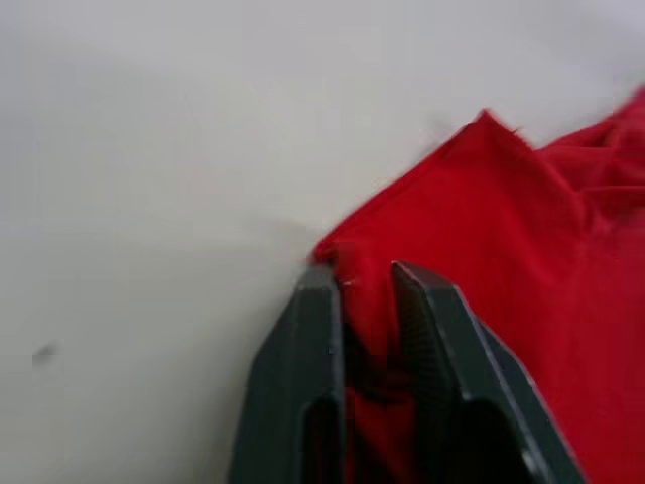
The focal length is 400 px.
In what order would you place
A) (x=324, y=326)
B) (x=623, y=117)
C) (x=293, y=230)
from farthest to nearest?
(x=623, y=117)
(x=293, y=230)
(x=324, y=326)

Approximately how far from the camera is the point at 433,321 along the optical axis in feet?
0.221

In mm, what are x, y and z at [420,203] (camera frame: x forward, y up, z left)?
(120, 11, -30)

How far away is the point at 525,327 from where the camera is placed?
0.355 ft

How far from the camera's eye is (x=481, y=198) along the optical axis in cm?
12.6

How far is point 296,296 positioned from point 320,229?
0.123 ft

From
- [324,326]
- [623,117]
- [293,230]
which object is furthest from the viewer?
[623,117]

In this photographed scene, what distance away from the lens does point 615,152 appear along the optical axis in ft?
0.493

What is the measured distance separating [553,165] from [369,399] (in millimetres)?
108

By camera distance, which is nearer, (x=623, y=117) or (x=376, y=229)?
(x=376, y=229)

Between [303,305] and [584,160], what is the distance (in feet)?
0.415

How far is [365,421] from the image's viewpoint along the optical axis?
7.7cm

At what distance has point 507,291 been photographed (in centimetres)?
11.4

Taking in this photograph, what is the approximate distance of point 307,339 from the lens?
0.065 metres

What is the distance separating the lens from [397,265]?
0.086m

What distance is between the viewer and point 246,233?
0.330 ft

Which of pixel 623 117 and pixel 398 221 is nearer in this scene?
pixel 398 221

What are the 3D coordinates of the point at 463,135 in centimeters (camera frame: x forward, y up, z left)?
(13.1, 3.5, -4.7)

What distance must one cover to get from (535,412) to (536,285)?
65mm

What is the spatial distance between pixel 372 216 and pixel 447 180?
0.103 ft

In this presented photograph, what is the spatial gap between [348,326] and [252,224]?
0.040 meters

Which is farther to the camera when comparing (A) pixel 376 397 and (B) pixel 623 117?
(B) pixel 623 117

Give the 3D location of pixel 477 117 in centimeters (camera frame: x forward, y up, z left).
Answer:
(13.4, 4.2, -5.3)
